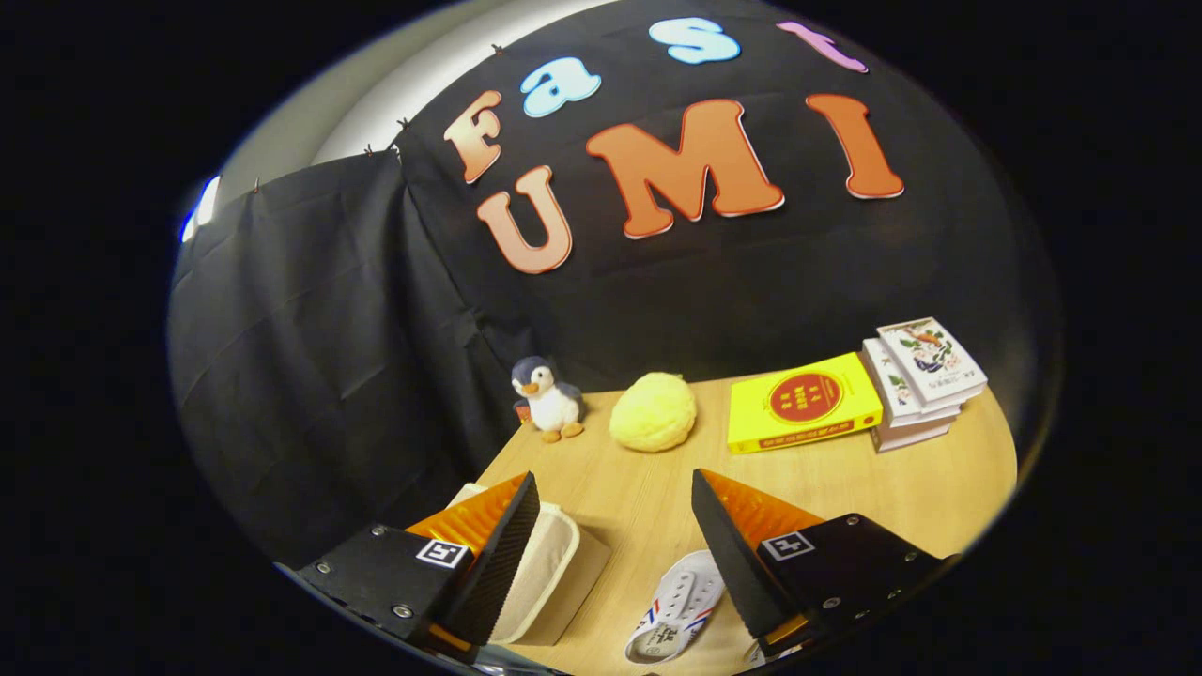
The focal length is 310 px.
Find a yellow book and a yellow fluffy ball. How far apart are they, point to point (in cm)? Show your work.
Yellow book: at (803, 403), depth ≈ 45.4 cm
Yellow fluffy ball: at (654, 410), depth ≈ 52.8 cm
Gap in the image plane ≈ 25.7 cm
Depth gap = 52.8 − 45.4 = 7.4 cm
Total distance = √(gap in the image plane² + depth gap²) = √(25.7² + 7.4²) = 26.7 cm
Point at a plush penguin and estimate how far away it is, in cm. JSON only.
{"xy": [547, 398], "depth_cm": 68.2}
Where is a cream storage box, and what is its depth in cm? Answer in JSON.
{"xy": [549, 574], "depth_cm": 25.7}
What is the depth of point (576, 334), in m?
0.909
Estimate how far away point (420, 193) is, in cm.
80.2
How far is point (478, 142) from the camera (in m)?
0.621
